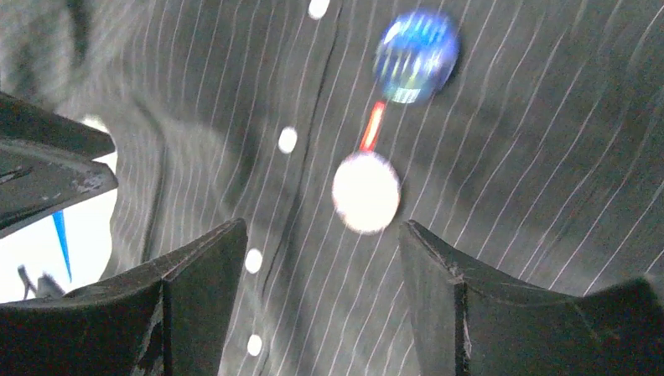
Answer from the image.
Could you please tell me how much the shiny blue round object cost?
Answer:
I can't tell its price from the photo.
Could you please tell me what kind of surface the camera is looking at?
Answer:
It is looking at dark, wrinkled fabric with a row of small buttons, like a shirt.
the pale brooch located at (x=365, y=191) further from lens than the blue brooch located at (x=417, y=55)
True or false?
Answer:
True
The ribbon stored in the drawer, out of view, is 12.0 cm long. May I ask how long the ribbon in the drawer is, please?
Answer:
It is 12.0 cm long.
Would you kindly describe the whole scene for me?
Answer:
Dark, wrinkled fabric with a line of small pale buttons fills most of the view. A shiny blue round object and a pale round one lie on it, with a short red piece between them. Black gripper parts show at the edges, and there is a bright white area at the left.
